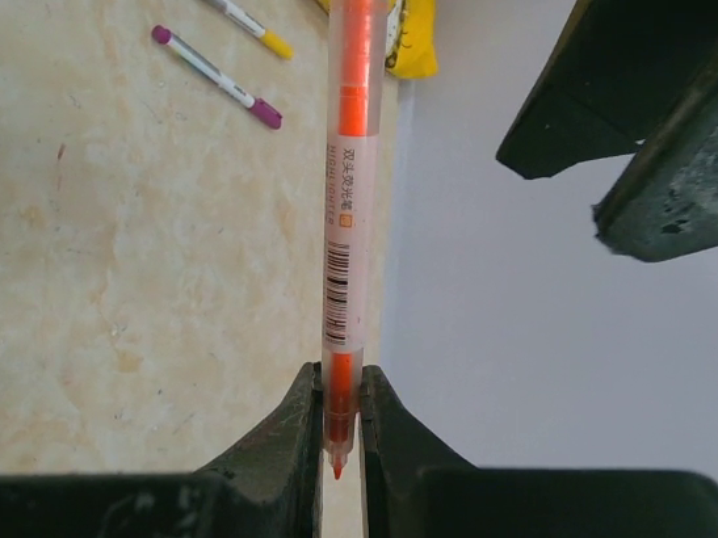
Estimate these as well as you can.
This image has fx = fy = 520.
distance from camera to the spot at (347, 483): 10.6cm
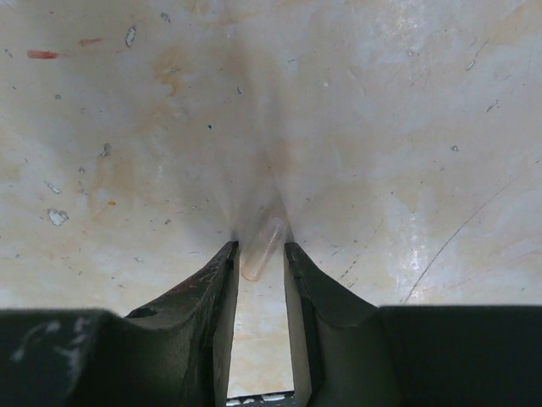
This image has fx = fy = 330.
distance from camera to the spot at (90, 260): 15.7cm
